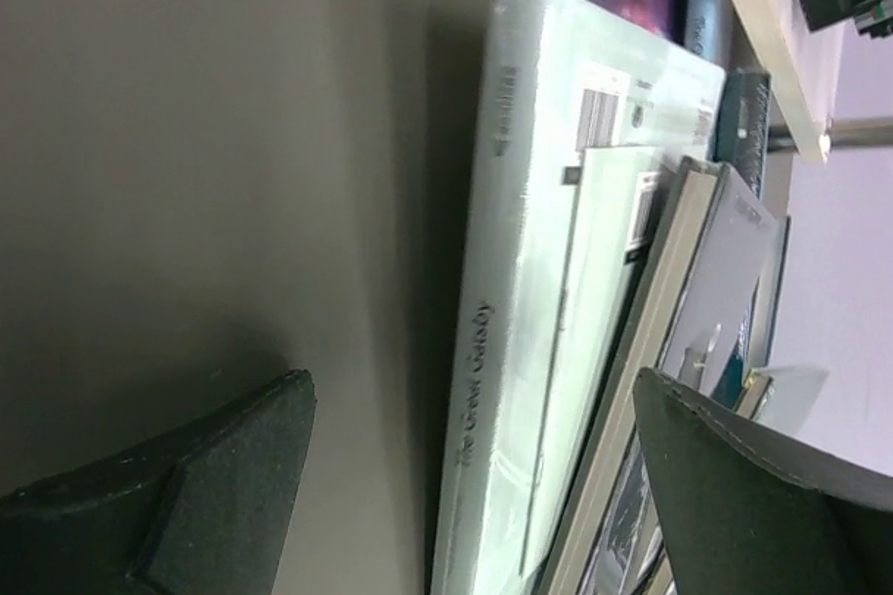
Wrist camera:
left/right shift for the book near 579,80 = Right: 2.8 cm
